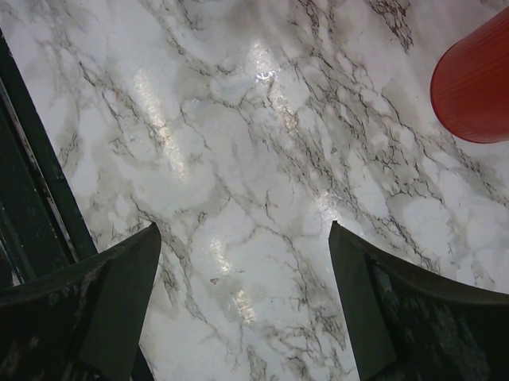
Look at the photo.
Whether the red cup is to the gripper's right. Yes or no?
Yes
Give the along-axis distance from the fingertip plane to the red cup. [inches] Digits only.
5.5
